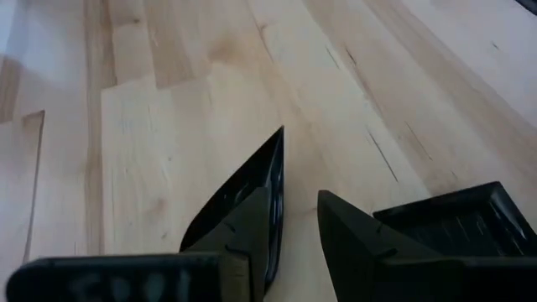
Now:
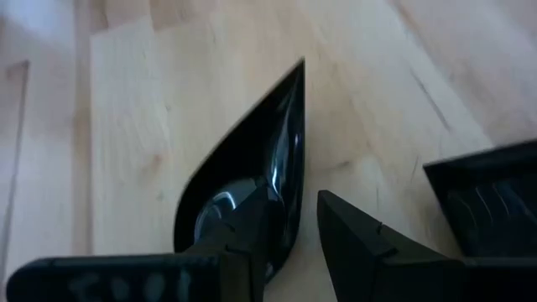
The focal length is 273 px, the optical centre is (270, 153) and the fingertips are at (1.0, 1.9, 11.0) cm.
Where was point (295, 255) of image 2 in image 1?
[276, 286]
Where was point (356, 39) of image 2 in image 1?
[326, 102]
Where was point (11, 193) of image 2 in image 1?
[29, 233]
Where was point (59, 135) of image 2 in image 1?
[73, 180]
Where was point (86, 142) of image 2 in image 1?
[98, 187]
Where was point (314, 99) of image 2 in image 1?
[292, 152]
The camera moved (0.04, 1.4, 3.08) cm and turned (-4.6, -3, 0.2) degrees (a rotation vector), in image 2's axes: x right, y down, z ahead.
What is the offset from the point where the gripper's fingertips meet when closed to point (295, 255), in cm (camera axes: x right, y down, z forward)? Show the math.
Match in image 1: (276, 286)
Lens distortion: small
Corrected for the turn = (276, 286) rotated by (4.6, 3, -0.2) degrees = (290, 260)
Disparity in x = 290 - 295 = -5 px, too small to triangulate
Depth: about 11.0 cm
Right of the camera = (x - centre x) * depth / focal length = (295 - 270) * 11.0 / 273 = 1.0 cm
Down from the camera = (y - centre y) * depth / focal length = (255 - 153) * 11.0 / 273 = 4.1 cm
From the fingertips = (right, down, depth) - fingertips = (1.0, 4.1, 11.0) - (1.0, 1.9, 11.0) = (0.0, 2.2, 0.0) cm
If I closed now, would that point be between the fingertips? no
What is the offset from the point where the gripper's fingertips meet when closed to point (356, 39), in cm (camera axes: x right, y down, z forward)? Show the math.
Match in image 1: (326, 102)
Lens distortion: small
Corrected for the turn = (326, 102) rotated by (4.6, 3, -0.2) degrees = (342, 78)
Disparity in y = 78 - 39 = 39 px
Pixels from centre = 78 - 153 = -75 px
Depth = (focal length * move down - pixels from centre * move ahead) / disparity = (273 * 1.4 - (-75) * 3.08) / 39 = (382.2 - (-231)) / 39 = 613.2 / 39 = 15.7 cm
Right of the camera: about 5.0 cm
Down from the camera: about -6.7 cm
From the fingertips = (right, down, depth) - fingertips = (5.0, -6.7, 15.7) - (1.0, 1.9, 11.0) = (4.0, -8.6, 4.7) cm
If I closed now, would that point be between the fingertips? no
